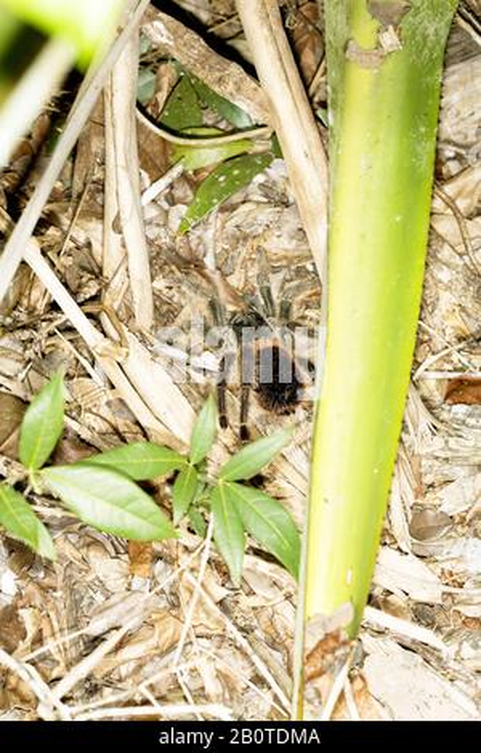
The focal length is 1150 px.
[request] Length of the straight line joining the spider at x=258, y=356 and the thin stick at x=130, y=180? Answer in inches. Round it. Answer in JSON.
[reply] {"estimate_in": 7}
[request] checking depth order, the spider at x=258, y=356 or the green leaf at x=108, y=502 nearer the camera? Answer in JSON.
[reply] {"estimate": "green leaf"}
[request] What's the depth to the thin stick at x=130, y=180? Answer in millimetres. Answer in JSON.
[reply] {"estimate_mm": 864}
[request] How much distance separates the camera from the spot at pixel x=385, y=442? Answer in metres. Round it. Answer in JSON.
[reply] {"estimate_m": 0.71}
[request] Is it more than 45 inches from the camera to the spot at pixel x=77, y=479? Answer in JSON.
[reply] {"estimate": false}
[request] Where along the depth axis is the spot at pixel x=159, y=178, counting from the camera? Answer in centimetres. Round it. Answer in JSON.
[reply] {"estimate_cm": 98}
